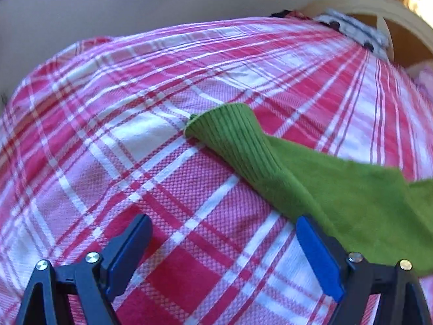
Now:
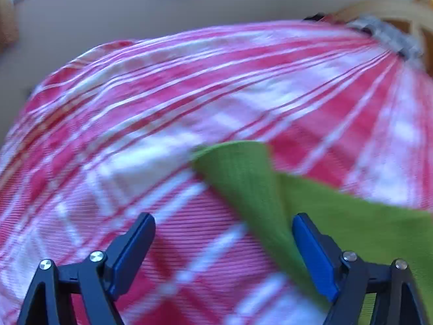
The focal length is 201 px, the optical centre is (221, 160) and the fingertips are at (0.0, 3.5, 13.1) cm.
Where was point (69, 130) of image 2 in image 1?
[63, 114]
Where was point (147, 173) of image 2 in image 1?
[148, 140]
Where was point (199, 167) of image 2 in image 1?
[193, 132]
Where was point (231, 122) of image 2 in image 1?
[215, 99]
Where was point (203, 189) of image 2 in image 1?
[199, 150]
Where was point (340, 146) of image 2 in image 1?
[311, 118]
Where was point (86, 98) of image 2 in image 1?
[78, 86]
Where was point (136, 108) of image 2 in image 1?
[129, 91]
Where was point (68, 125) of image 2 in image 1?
[62, 110]
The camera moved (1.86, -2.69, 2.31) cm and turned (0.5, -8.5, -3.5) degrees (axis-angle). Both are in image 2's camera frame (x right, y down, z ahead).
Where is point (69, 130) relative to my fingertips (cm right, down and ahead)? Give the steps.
Same point in image 1: (63, 114)
Lens distortion: significant, but it mostly cancels in the depth
With the camera's turn undone = (63, 114) rotated by (-0.5, 8.5, 3.5) degrees = (109, 112)
Shift in x = 109 - 69 = 40 px
Pixels from centre = 109 - 221 = -112 px
Depth = (focal length * move right - pixels from centre * move ahead) / shift = (201 * 1.86 - (-112) * 2.31) / 40 = (373.86 - (-258.72)) / 40 = 632.58 / 40 = 15.8 cm
Right of the camera ~ -15.4 cm
Down from the camera ~ -3.0 cm
From the fingertips = (right, down, depth) - fingertips = (-15.4, -3.0, 15.8) - (0.0, 3.5, 13.1) = (-15.4, -6.5, 2.7) cm
Between the fingers? no
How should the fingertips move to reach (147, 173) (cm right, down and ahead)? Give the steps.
Same point in image 1: (148, 140)
Lens distortion: small
With the camera's turn undone = (148, 140) rotated by (-0.5, 8.5, 3.5) degrees = (182, 139)
Shift in x = 182 - 147 = 35 px
Pixels from centre = 182 - 221 = -39 px
Depth = (focal length * move right - pixels from centre * move ahead) / shift = (201 * 1.86 - (-39) * 2.31) / 35 = (373.86 - (-90.09)) / 35 = 463.95 / 35 = 13.3 cm
Right of the camera ~ -5.2 cm
Down from the camera ~ 0.9 cm
From the fingertips = (right, down, depth) - fingertips = (-5.2, 0.9, 13.3) - (0.0, 3.5, 13.1) = (-5.2, -2.6, 0.2) cm
Between the fingers? no
